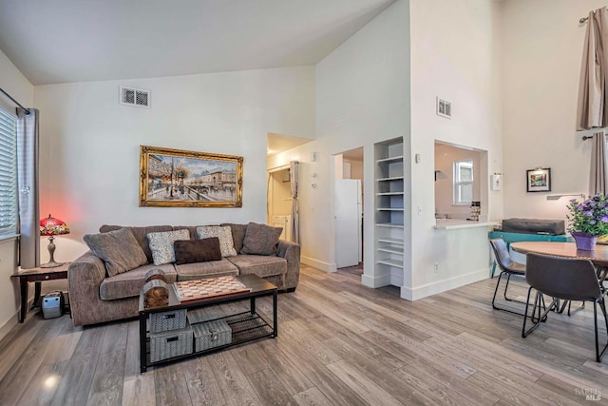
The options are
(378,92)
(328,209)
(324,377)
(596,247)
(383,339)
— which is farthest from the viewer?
(328,209)

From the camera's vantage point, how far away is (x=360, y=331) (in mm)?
2623

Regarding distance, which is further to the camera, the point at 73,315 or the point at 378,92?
the point at 378,92

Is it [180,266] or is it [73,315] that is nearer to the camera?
[73,315]

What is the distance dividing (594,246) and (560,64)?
11.8 feet

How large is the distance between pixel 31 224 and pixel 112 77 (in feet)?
6.54

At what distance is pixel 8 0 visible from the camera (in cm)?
193

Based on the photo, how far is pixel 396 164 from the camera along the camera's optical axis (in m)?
4.12

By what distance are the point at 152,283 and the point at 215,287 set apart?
0.53m

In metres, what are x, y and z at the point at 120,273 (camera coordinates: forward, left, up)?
(2.89, 1.93, -0.74)

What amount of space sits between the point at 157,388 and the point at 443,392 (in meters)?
1.85

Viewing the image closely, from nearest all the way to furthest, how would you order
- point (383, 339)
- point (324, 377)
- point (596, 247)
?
point (324, 377)
point (383, 339)
point (596, 247)

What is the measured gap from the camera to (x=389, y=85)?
3.78 m

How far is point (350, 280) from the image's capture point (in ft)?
14.3

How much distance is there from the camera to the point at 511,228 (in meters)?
4.55

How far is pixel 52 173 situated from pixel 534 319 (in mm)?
5665

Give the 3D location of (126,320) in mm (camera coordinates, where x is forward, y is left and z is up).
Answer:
(2828, 1818, -1209)

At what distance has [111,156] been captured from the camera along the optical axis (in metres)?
3.64

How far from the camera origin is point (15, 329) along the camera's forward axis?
259 cm

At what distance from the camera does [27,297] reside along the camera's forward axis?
2.81 metres

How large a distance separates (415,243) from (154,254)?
3260 mm

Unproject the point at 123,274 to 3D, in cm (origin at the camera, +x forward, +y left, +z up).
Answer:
(288, 189, -74)

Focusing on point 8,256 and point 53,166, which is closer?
point 8,256
